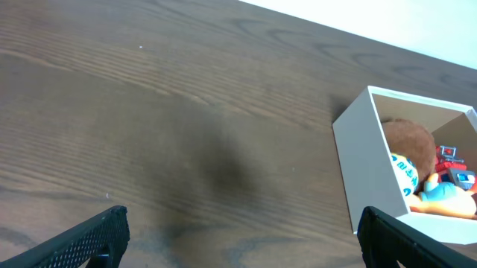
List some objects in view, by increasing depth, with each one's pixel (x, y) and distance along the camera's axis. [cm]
- blue orange toy figure: [446, 199], 29.6 cm
- white blue ball: [405, 171], 29.8 cm
- white box: [370, 179], 30.9 cm
- brown plush toy: [408, 138], 33.2 cm

